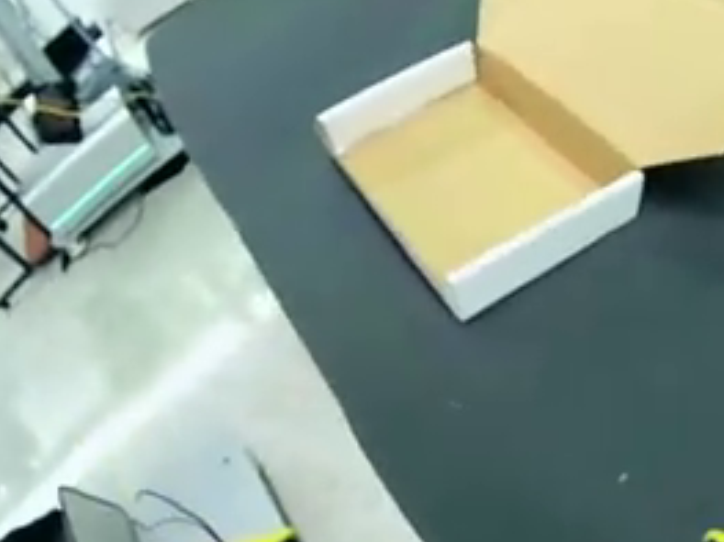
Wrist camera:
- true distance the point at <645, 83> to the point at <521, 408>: 22.6 centimeters.
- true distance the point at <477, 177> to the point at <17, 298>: 199.6 centimeters.
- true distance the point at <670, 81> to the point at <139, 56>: 278.0 centimeters.
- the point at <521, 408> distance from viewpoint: 30.7 centimeters.
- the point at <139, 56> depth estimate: 257.6 centimeters.
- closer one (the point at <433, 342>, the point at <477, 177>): The point at <433, 342>.
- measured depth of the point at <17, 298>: 185.6 centimeters.
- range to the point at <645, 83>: 33.2 centimeters.
